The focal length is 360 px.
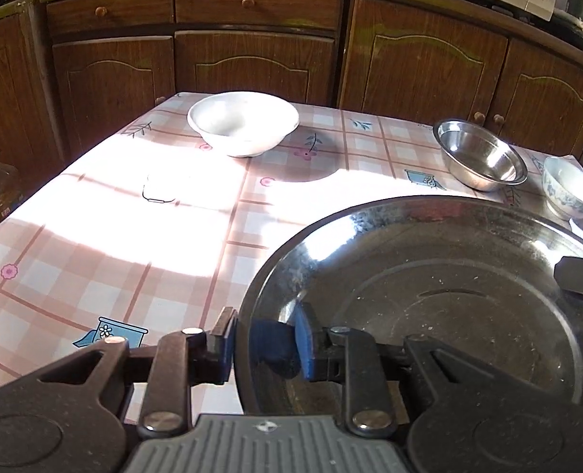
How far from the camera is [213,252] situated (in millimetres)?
359

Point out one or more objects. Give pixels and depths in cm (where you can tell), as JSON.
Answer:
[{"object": "bench", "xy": [117, 243], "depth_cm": 34.3}, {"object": "steel bowl", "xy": [480, 159], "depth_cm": 53.8}, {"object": "small blue-patterned bowl", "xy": [570, 190]}, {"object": "white bowl", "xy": [242, 121], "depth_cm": 52.0}]

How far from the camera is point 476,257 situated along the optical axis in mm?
207

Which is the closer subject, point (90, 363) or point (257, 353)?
point (90, 363)

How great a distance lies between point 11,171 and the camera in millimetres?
741

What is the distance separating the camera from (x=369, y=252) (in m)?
0.209

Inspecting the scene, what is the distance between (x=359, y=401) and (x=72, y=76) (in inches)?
40.84

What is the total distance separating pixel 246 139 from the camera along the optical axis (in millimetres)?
423

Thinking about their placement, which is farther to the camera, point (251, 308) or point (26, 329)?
point (26, 329)

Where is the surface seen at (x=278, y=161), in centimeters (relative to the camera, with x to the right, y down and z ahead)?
(-1.7, -10.4, 48.7)

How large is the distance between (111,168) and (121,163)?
17 mm

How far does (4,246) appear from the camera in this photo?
0.287m

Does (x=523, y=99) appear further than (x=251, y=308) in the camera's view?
Yes

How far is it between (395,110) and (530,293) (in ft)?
2.293

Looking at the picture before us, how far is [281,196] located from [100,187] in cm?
22.8

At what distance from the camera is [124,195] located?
1.294ft

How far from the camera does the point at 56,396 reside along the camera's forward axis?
2.30 inches

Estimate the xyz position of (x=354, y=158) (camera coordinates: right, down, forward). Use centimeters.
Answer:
(9.4, -11.4, 51.1)
